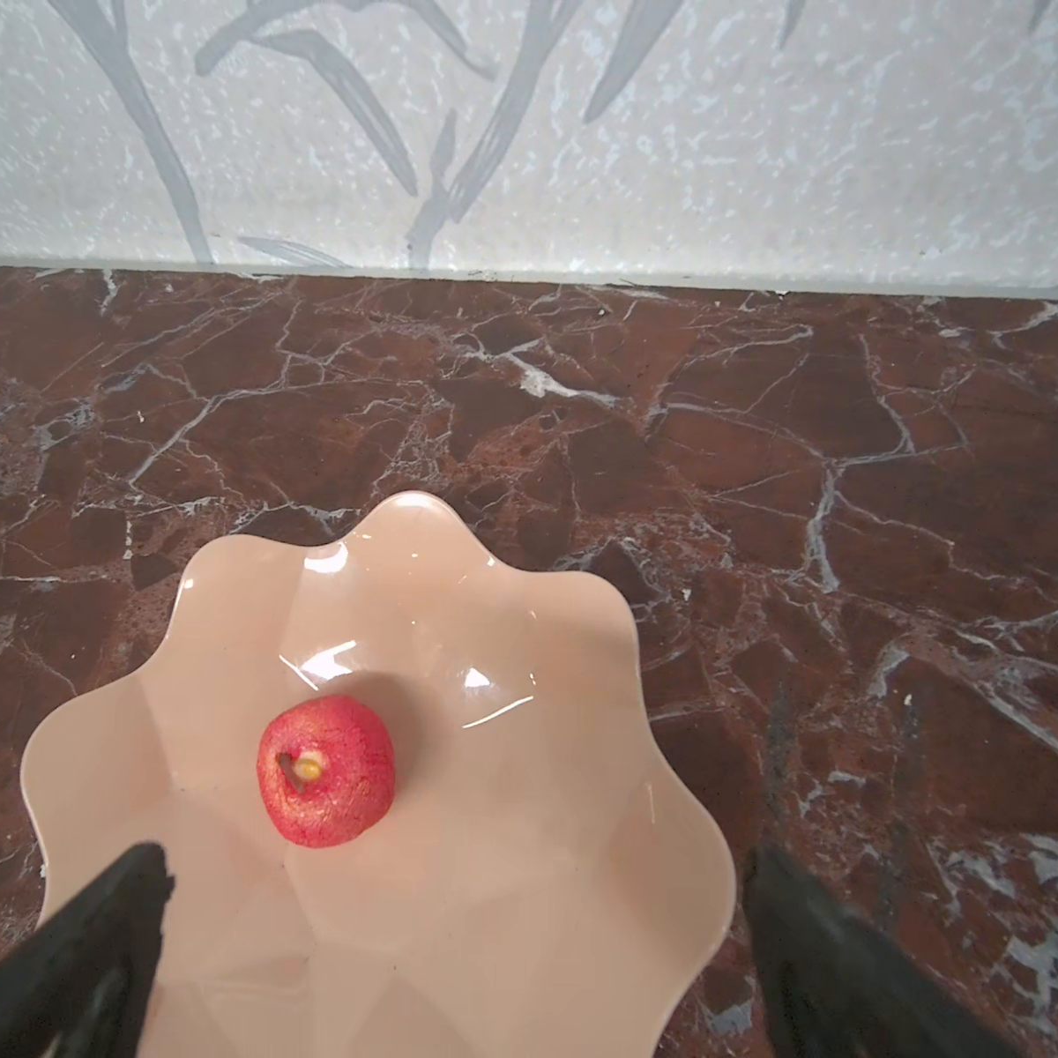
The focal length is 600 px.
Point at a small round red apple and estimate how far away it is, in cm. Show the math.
Position in the image: (324, 751)
Opposite edges: (261, 791), (394, 751)
Apparent size = sqrt((394 - 261)^2 + (791 - 751)^2) = 139 px
Physical size: about 5.2 cm
Depth = focal length * physical size / apparent size = 600 * 5.2 / 139 = 22.4 cm
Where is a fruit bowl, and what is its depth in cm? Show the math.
Position in the image: (517, 920)
Opposite edges: (21, 775), (674, 775)
Apparent size = 674 - 21 = 653 px
Physical size: about 24.2 cm
Depth = focal length * physical size / apparent size = 600 * 24.2 / 653 = 22.2 cm
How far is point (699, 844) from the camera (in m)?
0.193
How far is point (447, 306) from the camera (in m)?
0.453
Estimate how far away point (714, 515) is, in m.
0.333
